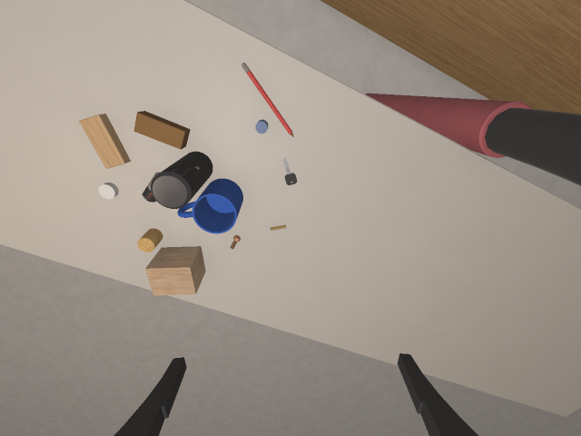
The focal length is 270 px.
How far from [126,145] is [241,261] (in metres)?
0.299

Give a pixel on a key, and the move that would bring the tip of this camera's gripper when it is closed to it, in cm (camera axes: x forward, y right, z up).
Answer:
(290, 174), offset (38.2, -0.1, 13.3)

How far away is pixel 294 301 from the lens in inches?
24.41

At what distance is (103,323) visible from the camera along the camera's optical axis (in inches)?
67.45

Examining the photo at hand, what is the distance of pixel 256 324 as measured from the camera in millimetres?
1747

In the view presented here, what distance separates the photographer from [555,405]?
82.4 centimetres

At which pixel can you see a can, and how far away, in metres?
(182,180), 0.354 metres

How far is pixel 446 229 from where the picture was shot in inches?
21.55

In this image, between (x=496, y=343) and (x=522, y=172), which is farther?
(x=522, y=172)

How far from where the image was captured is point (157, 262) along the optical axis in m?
0.503

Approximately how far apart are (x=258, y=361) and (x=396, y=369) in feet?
3.303

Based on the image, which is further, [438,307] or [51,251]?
[438,307]

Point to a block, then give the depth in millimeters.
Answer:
(162,129), 426 millimeters

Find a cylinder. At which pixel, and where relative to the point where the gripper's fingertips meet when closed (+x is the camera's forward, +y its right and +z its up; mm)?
[261, 126], offset (324, -46, 200)

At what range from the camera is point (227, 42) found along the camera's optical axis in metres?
0.401

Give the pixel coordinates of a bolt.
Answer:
(235, 241)

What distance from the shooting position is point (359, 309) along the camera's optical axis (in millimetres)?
636

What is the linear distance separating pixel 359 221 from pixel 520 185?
0.308 meters

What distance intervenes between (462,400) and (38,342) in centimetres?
311.9

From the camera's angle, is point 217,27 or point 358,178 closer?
point 217,27

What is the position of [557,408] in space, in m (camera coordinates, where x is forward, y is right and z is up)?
(0.830, 0.823, -0.586)

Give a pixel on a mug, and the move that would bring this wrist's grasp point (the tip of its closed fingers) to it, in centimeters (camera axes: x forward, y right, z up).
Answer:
(216,208), offset (40.7, -14.1, 7.3)

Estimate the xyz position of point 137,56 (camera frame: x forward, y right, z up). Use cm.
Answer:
(40.6, -23.0, 24.2)
